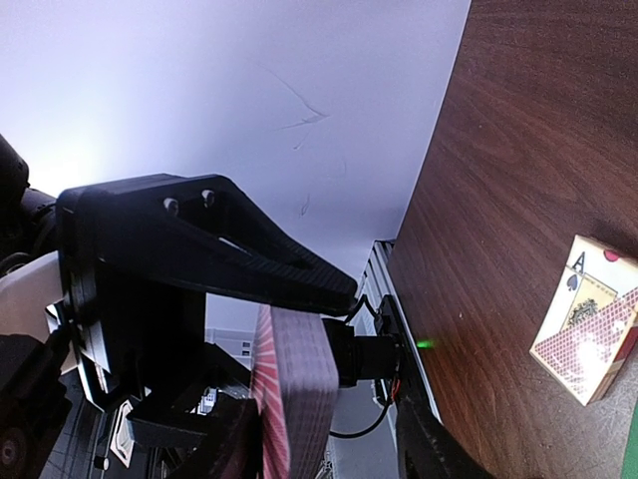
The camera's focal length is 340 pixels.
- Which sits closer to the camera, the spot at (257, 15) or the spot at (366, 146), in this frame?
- The spot at (257, 15)
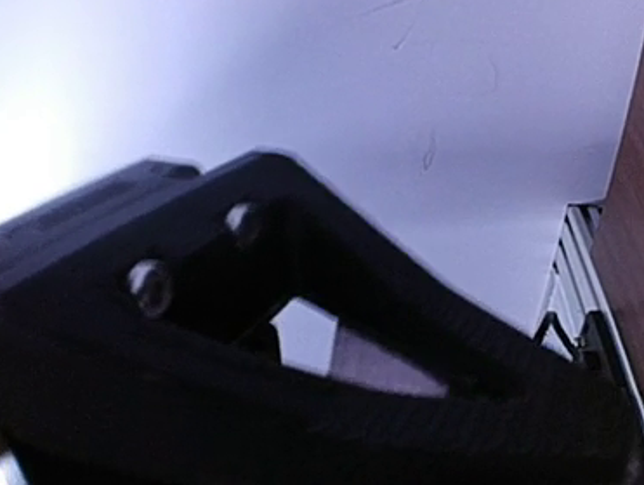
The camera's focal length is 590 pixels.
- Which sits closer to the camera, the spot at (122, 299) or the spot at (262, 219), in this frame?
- The spot at (122, 299)
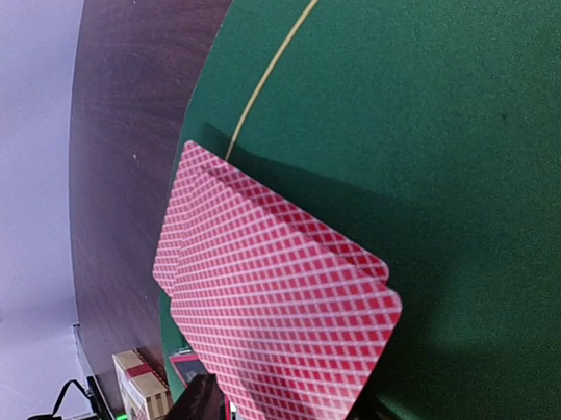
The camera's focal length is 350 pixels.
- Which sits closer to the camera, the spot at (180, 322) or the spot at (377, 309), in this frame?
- The spot at (377, 309)
